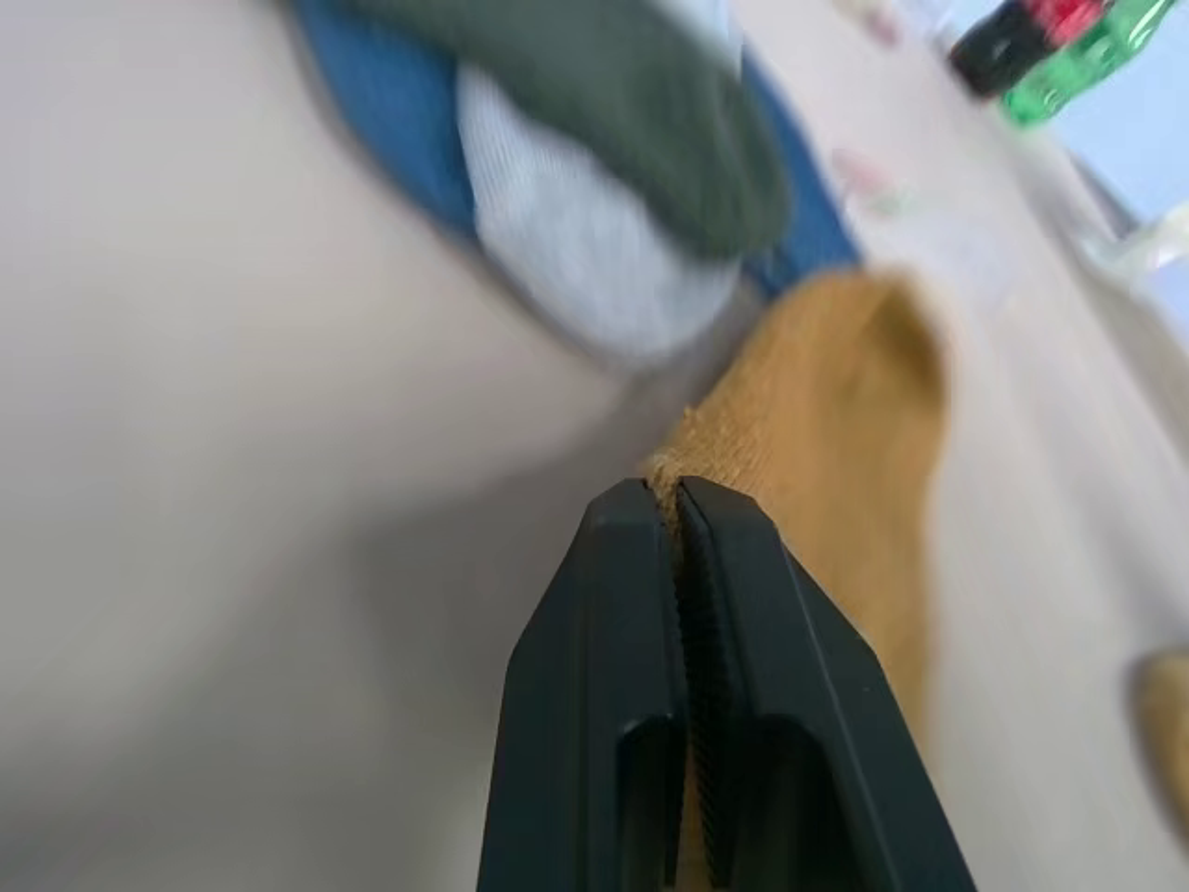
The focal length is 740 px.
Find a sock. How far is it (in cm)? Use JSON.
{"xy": [567, 231], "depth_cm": 14.2}
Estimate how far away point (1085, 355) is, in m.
0.412
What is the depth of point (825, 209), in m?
0.245
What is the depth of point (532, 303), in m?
0.140
